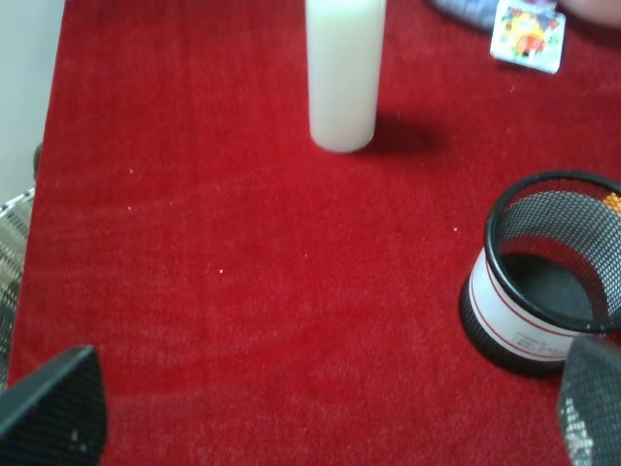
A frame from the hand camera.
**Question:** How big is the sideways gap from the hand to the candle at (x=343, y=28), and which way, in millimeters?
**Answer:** 14 right

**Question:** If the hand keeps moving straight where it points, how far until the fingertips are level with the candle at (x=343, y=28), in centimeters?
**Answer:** 25.6

